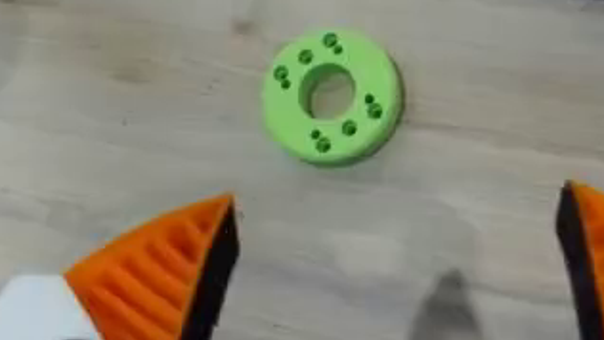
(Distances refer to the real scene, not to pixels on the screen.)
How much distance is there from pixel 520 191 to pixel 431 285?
0.08 m

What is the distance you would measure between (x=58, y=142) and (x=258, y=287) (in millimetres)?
190

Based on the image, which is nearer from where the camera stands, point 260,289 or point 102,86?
point 260,289

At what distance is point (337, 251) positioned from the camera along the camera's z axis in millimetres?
439

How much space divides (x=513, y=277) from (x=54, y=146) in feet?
1.10

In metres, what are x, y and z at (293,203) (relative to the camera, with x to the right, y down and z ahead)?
(-0.005, 0.022, 0.455)

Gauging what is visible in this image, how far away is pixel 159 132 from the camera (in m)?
0.50

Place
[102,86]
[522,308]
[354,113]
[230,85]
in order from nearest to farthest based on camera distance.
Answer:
1. [522,308]
2. [354,113]
3. [230,85]
4. [102,86]

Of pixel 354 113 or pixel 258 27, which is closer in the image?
pixel 354 113

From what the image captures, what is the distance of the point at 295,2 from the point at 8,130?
0.769ft

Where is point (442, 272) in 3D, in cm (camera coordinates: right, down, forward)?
(8.5, 6.2, 41.4)

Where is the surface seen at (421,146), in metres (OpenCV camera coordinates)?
(0.075, -0.015, 0.434)

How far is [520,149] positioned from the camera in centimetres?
41.3

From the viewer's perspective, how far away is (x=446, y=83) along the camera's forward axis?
43.8cm

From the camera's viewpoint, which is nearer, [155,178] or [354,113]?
[354,113]

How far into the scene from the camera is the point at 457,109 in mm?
431

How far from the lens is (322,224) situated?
0.45m

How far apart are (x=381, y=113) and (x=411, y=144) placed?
0.03 meters

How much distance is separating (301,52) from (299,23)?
3.5cm

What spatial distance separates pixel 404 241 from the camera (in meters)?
0.43

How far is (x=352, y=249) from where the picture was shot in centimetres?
43.5

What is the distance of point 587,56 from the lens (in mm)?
412

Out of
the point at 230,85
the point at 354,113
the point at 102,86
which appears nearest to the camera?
the point at 354,113
